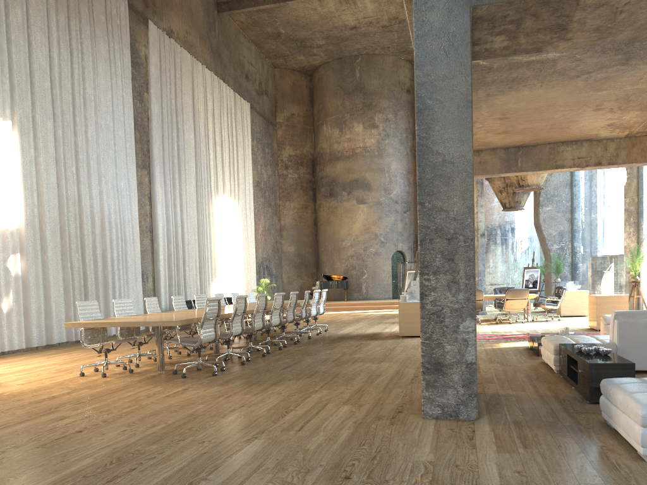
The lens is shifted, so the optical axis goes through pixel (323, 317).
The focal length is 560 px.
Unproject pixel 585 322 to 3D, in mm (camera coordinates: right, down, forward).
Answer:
(6419, 119, 13609)

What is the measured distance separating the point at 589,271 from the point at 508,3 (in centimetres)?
5882

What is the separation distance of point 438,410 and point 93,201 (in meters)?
11.0

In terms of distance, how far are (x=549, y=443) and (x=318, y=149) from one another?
2512 cm

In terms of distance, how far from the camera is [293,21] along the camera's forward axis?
21917 millimetres

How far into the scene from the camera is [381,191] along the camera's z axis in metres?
25.7

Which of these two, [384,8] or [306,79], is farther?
[306,79]

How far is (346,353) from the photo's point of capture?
30.0ft

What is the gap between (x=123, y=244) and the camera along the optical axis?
46.1 feet

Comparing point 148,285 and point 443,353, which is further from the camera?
point 148,285

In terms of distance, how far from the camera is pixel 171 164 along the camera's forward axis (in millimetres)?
16647

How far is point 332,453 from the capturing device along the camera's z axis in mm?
3762

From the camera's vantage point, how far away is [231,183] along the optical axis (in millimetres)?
20843

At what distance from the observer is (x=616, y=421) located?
12.7 feet

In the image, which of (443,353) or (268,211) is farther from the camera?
(268,211)

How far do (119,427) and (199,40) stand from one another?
58.4 ft

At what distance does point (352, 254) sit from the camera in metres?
26.0

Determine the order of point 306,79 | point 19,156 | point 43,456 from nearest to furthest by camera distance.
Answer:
point 43,456 < point 19,156 < point 306,79

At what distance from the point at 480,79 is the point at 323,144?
65.4 feet

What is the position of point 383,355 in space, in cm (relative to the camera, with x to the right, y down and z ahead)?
(94, 59, 873)

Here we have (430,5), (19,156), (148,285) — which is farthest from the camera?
(148,285)

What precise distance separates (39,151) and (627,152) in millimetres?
11814

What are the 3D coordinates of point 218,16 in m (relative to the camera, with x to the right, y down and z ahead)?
(-3.87, -11.09, 20.41)
